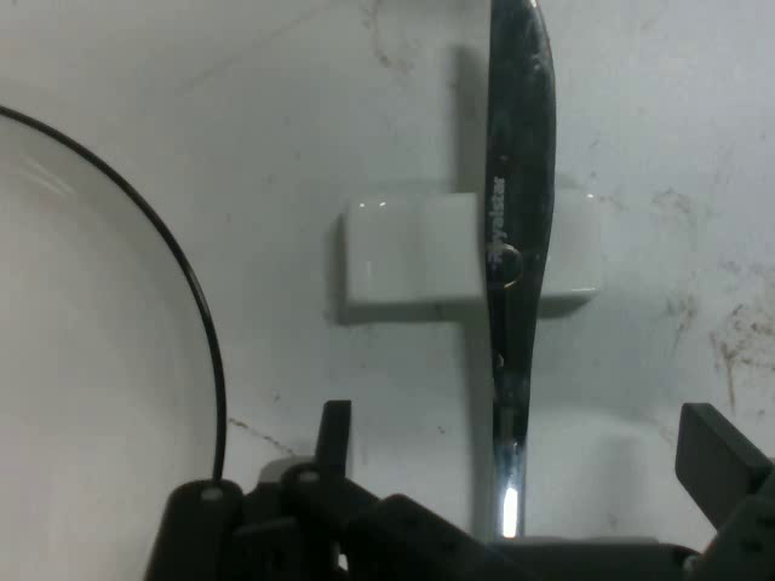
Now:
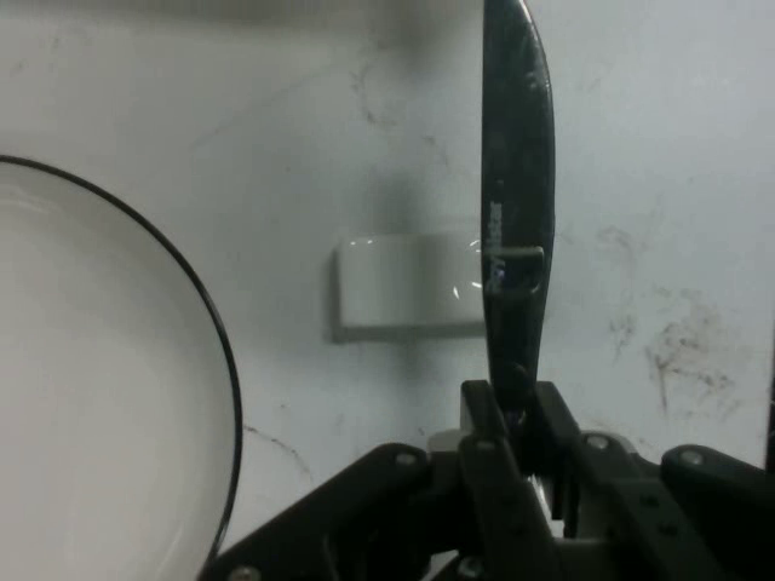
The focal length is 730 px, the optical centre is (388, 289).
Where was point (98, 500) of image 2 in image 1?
[59, 506]
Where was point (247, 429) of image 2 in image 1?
[234, 423]
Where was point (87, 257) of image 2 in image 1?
[50, 220]
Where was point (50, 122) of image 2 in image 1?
[11, 64]
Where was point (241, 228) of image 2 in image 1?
[231, 188]
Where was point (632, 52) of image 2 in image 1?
out of view
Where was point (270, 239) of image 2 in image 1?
[265, 201]
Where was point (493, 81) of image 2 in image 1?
moved
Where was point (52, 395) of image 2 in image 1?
[7, 382]
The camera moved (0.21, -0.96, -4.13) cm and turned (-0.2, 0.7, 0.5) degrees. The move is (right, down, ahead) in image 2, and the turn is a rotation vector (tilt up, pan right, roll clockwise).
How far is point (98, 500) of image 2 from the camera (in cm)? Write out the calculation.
Same point in image 1: (59, 506)
Lens distortion: small
Corrected for the turn = (59, 506) rotated by (0.2, -0.7, -0.5) degrees = (50, 507)
Disparity in x = 50 - 98 = -48 px
Pixels from centre = 50 - 388 = -338 px
Depth = (focal length * move right - pixels from centre * move ahead) / disparity = (730 * 0.21 - (-338) * (-4.13)) / (-48) = (153.3 - 1395.94) / (-48) = -1242.64 / (-48) = 25.9 cm
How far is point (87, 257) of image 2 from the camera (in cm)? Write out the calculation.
Same point in image 1: (50, 220)
Lens distortion: small
Corrected for the turn = (50, 220) rotated by (0.2, -0.7, -0.5) degrees = (38, 220)
Disparity in x = 38 - 87 = -49 px
Pixels from centre = 38 - 388 = -350 px
Depth = (focal length * move right - pixels from centre * move ahead) / disparity = (730 * 0.21 - (-350) * (-4.13)) / (-49) = (153.3 - 1445.5) / (-49) = -1292.2 / (-49) = 26.4 cm
